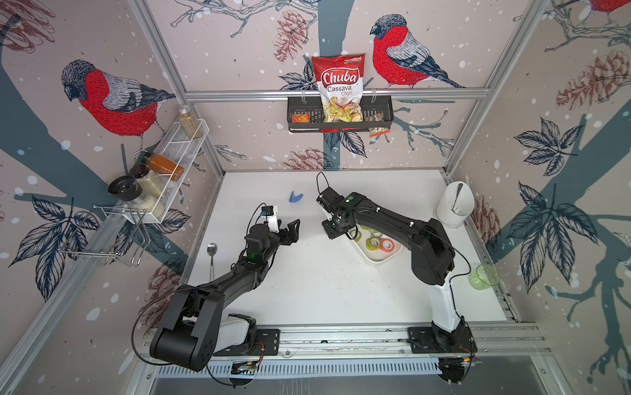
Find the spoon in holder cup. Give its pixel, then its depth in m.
(455, 210), 1.037 m
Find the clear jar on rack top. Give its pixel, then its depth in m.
(188, 120), 0.854 m
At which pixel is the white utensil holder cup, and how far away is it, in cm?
(455, 205), 97.8 cm
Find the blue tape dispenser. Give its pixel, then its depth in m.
(293, 199), 1.089 m
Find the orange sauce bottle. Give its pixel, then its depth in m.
(160, 165), 0.728 m
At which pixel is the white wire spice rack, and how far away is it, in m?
(184, 141), 0.896 m
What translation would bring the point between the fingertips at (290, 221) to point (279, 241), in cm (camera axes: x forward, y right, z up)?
-10.9, -2.3, -5.1
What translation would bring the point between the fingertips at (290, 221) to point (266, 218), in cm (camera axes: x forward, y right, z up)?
-12.2, -6.2, 2.6
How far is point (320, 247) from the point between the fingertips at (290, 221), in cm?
17.3
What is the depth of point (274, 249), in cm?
75.5
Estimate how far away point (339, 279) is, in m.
0.87
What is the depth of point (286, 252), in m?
0.95
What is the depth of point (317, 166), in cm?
126.3
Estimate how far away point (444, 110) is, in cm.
105.3
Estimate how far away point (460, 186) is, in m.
0.96
